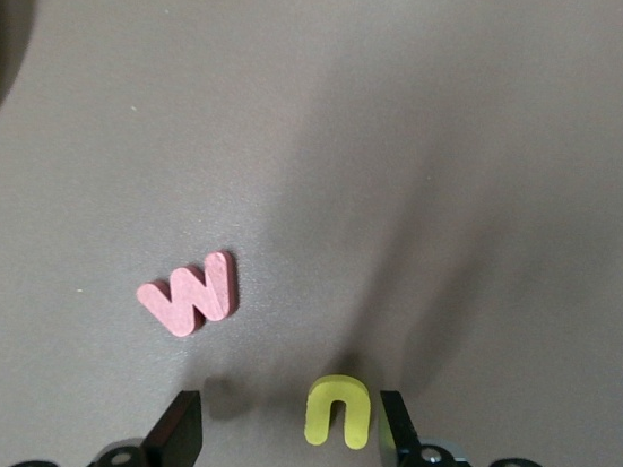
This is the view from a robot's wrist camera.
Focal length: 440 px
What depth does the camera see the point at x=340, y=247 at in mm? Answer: 164
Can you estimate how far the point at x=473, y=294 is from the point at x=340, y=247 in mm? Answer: 52
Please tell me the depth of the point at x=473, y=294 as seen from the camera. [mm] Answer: 161
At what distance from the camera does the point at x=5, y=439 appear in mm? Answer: 168
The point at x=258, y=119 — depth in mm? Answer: 167
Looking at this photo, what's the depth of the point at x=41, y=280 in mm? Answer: 169
